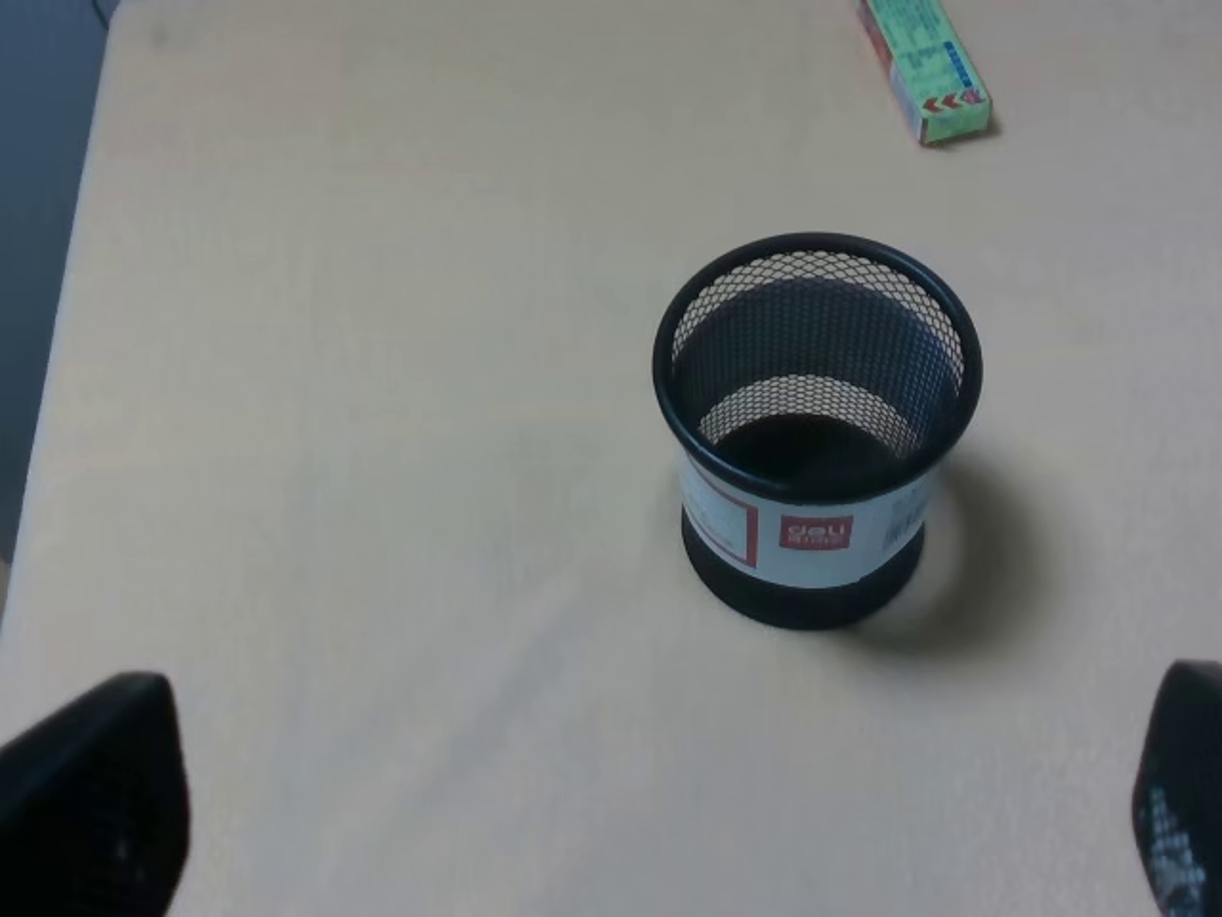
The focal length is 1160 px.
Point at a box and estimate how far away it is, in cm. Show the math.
Location: (940, 90)
Endpoints: (891, 78), (960, 47)
Span in the image = sqrt((960 - 891)^2 + (78 - 47)^2) = 76 px
Physical span ≈ 3.2 cm
Depth = focal length * physical span / span in the image = 1160 * 3.2 / 76 = 48.8 cm
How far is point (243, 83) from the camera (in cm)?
55.6
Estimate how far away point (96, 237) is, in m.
0.51
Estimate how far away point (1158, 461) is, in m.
0.40
